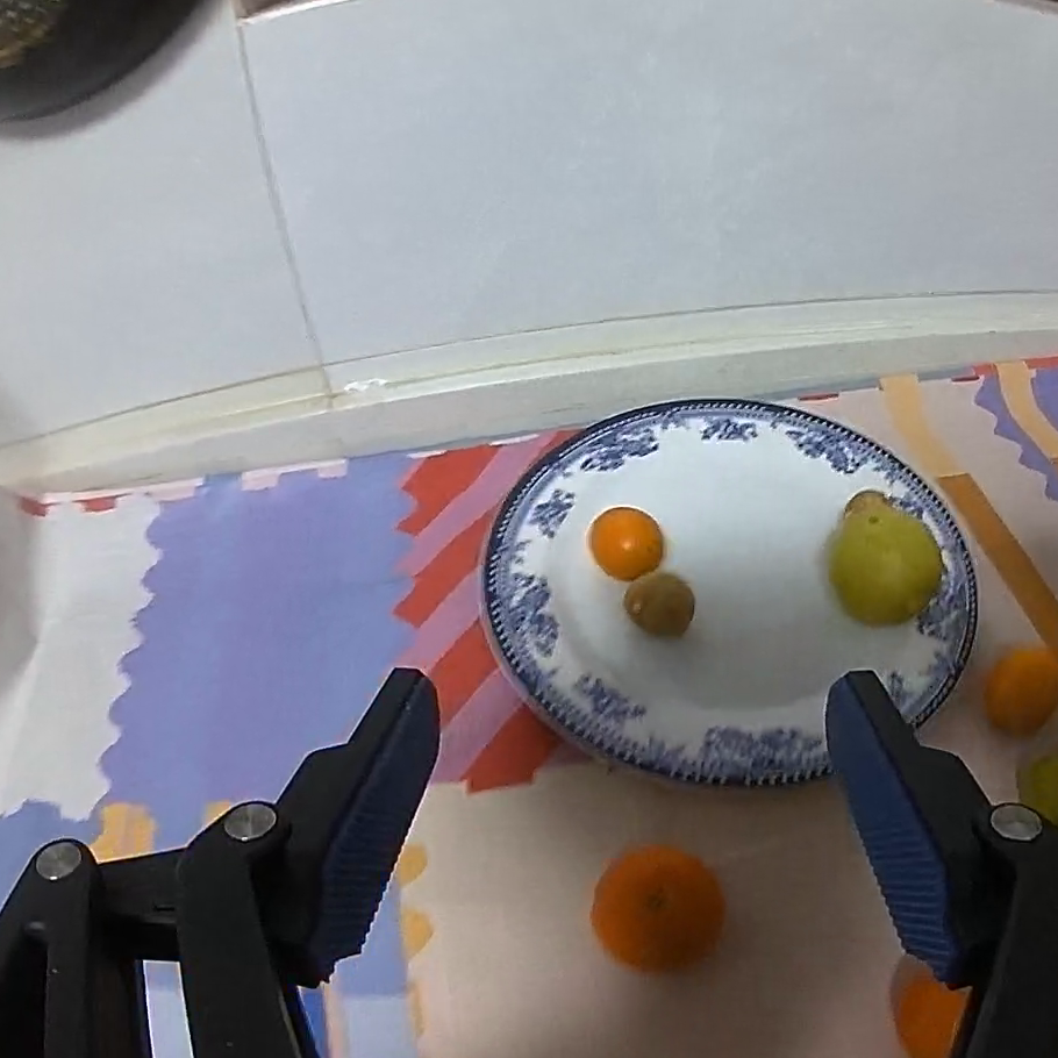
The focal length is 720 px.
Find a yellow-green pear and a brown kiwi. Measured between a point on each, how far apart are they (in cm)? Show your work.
Yellow-green pear: at (886, 564), depth ~ 27.0 cm
Brown kiwi: at (659, 605), depth ~ 28.3 cm
Difference in the image plane ~ 9.1 cm
Depth difference = 28.3 - 27.0 = 1.3 cm
Distance = sqrt(difference in the image plane**2 + depth difference**2) = sqrt(9.1**2 + 1.3**2) = 9.2 cm
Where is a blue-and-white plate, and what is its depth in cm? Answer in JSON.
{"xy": [735, 743], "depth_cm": 25.0}
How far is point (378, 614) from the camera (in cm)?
30.8
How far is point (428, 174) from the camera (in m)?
0.293
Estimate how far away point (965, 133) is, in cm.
31.9
